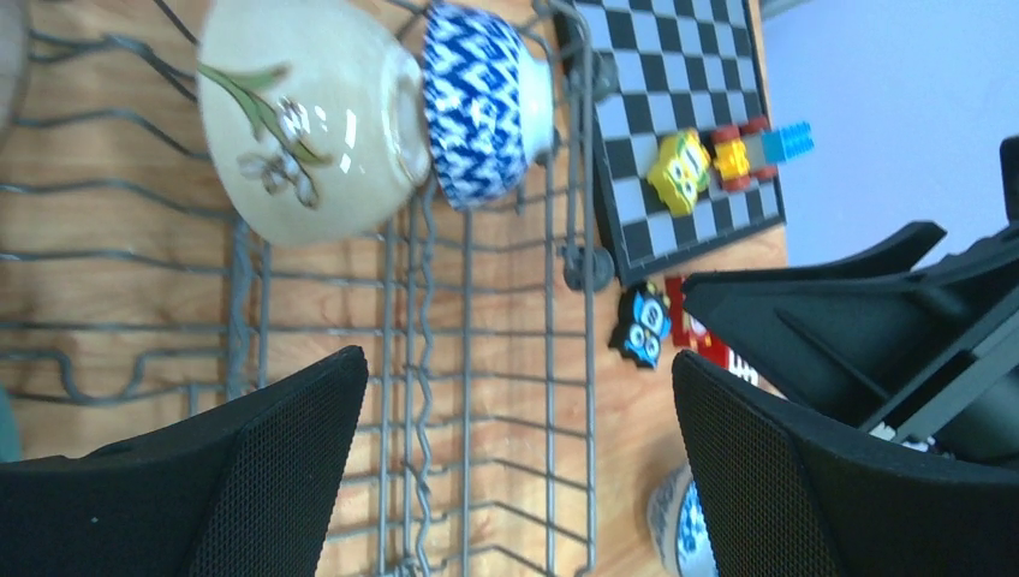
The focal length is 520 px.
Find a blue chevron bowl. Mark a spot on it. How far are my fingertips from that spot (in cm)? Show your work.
Where the fingertips would meet: pixel (516, 358), depth: about 14.9 cm
Blue chevron bowl: pixel (476, 51), depth: about 25.3 cm
Ahead = object depth - fingertip depth = 25.3 - 14.9 = 10.4 cm
Right of the fingertips: about -2.0 cm
Down from the fingertips: about -13.7 cm
Total distance = sqrt(ahead^2 + right^2 + down^2) = sqrt(10.4^2 + (-2.0)^2 + (-13.7)^2) = 17.3 cm
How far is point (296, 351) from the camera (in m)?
0.285
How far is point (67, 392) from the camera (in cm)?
22.4
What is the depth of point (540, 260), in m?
0.401
